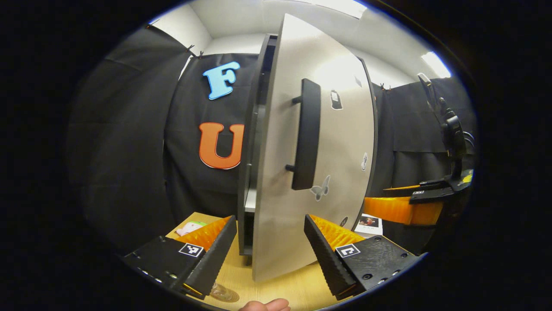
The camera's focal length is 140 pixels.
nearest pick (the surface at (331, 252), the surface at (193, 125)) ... the surface at (331, 252)
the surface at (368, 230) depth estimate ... 468 mm
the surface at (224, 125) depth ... 747 mm
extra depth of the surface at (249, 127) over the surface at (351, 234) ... 190 mm
